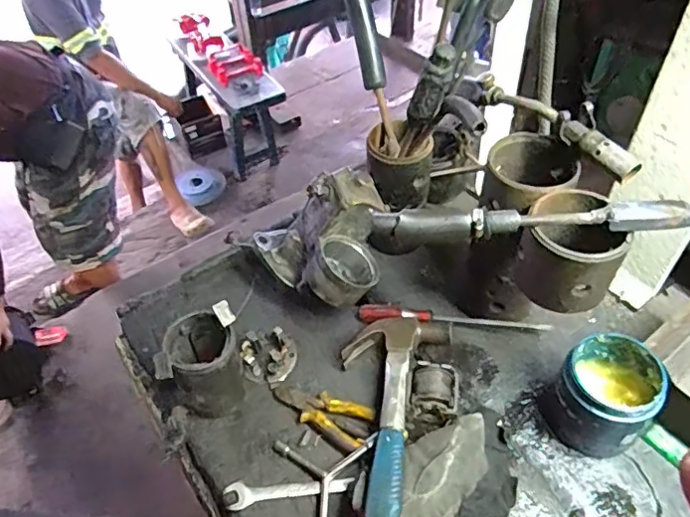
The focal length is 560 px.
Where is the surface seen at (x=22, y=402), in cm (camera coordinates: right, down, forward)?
(-98.8, 44.0, 170.2)

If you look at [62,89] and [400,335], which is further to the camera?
[62,89]

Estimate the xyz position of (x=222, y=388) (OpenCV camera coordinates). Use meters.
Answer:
(-0.140, 0.148, 0.634)

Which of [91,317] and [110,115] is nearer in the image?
[110,115]

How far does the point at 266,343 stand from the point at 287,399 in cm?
9.5

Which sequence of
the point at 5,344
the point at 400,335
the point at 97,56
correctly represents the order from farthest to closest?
the point at 97,56 → the point at 5,344 → the point at 400,335

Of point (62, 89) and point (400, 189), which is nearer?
point (400, 189)

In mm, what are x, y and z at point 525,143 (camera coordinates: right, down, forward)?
(194, -123, 597)

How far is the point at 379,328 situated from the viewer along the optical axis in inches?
27.31

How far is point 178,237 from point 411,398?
2.050 metres

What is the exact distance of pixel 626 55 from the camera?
6.244ft

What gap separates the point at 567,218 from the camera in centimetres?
49.0

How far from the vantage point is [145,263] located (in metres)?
2.422

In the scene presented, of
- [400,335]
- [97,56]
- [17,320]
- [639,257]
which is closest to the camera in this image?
[400,335]

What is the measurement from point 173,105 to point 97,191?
99.5cm

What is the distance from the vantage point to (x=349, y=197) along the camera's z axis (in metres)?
0.663

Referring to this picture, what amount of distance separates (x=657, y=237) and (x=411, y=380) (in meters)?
0.477

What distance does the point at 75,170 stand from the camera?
1.630 m

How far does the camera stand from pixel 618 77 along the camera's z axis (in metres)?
1.955

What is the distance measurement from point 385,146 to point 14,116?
4.277 feet

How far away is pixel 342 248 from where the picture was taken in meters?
0.721

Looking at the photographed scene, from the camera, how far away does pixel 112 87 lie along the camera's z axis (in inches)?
90.93

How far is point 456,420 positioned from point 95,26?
2.528 m
